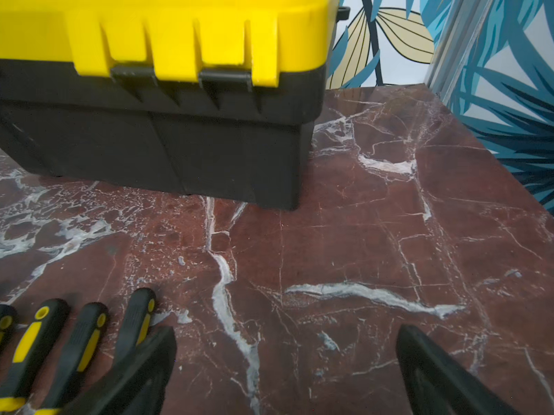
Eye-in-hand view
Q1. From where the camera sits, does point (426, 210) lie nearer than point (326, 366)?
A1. no

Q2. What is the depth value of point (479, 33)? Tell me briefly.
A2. 33.6 cm.

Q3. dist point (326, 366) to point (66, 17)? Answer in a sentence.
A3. That's roughly 24.2 cm.

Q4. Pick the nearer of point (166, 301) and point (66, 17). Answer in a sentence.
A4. Point (66, 17) is closer.

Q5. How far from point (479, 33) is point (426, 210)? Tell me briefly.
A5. Somewhere around 31.2 cm.

